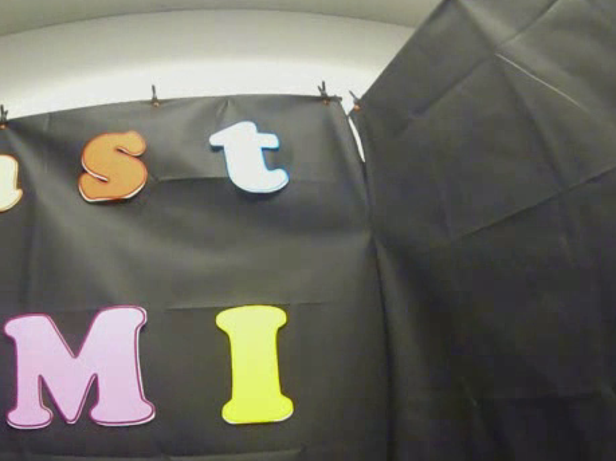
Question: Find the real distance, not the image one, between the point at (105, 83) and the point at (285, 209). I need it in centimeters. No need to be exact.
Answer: 127

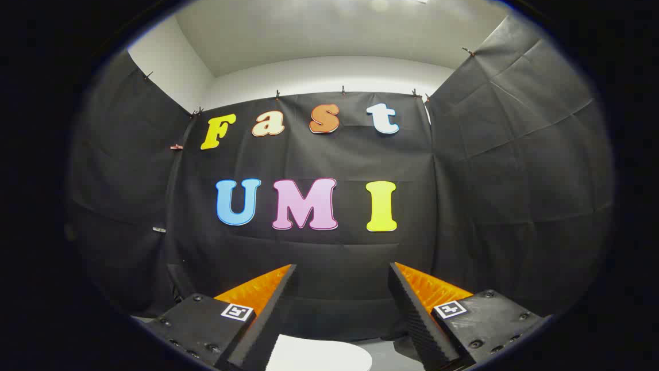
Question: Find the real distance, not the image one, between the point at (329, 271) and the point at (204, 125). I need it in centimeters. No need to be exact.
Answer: 159

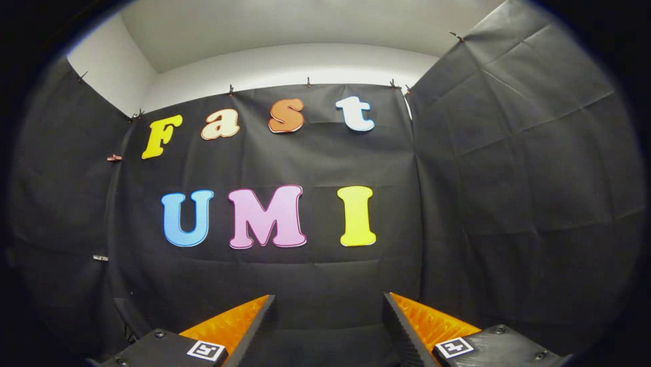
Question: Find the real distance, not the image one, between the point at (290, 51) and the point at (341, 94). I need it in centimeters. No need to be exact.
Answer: 136

